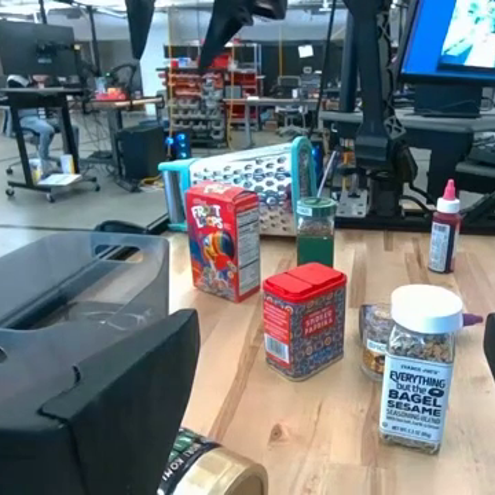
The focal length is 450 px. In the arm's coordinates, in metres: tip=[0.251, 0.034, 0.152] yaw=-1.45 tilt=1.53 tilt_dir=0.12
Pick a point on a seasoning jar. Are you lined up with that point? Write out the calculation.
Seasoning jar: pixel (426, 307)
Spot straight below the gripper: below the picture
Gap right in the picture ~ 0.073 m
Gap up in the picture ~ 0.168 m
Picture right, in the arm's axes = (cos(yaw), sin(yaw)) = (cos(-1.45), sin(-1.45)) = (0.121, -0.993)
Picture up, in the arm's axes = (-sin(yaw), cos(yaw)) = (0.993, 0.121)
Move = gap right * picture right + gap up * picture up = 0.073 * (0.121, -0.993) + 0.168 * (0.993, 0.121) = (0.176, -0.052) m
Target = tip + move = (0.251, 0.034) + (0.176, -0.052) = (0.427, -0.018) m
Distance to move = sqrt(0.176**2 + (-0.052)**2) = 0.184 m
Lined up (within 0.02 m)? 0.184 >= 0.02, so no
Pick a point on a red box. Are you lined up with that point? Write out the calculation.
Red box: pixel (222, 205)
Spot straight below the gripper: below the picture
Gap right in the picture ~ -0.101 m
Gap up in the picture ~ 0.384 m
Picture right, in the arm's axes = (cos(yaw), sin(yaw)) = (cos(-1.45), sin(-1.45)) = (0.121, -0.993)
Picture up, in the arm's axes = (-sin(yaw), cos(yaw)) = (0.993, 0.121)
Move = gap right * picture right + gap up * picture up = -0.101 * (0.121, -0.993) + 0.384 * (0.993, 0.121) = (0.369, 0.147) m
Target = tip + move = (0.251, 0.034) + (0.369, 0.147) = (0.620, 0.181) m
Distance to move = sqrt(0.369**2 + 0.147**2) = 0.397 m
Lined up (within 0.02 m)? 0.397 >= 0.02, so no
